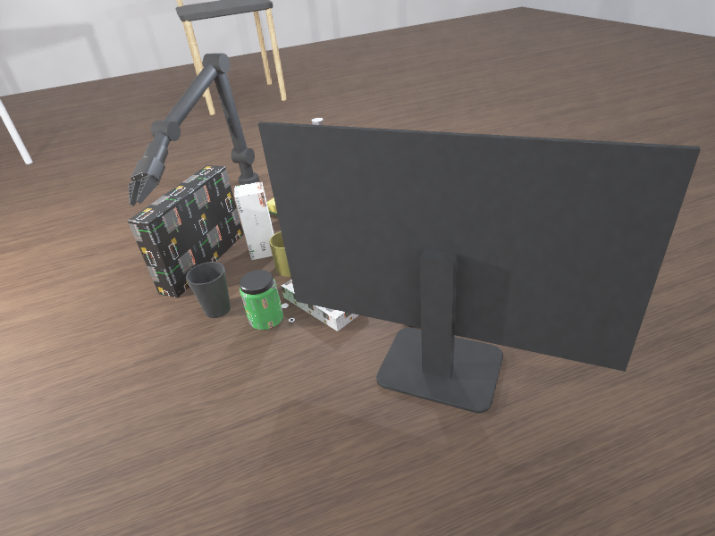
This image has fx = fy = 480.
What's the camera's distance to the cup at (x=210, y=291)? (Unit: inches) 42.5 inches.
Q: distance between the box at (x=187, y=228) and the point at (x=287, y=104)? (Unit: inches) 57.9 inches.
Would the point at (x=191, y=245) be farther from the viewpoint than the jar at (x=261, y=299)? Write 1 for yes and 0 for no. 1
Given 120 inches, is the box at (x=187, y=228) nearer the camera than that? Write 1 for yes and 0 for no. 1
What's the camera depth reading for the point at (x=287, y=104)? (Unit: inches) 97.5 inches.
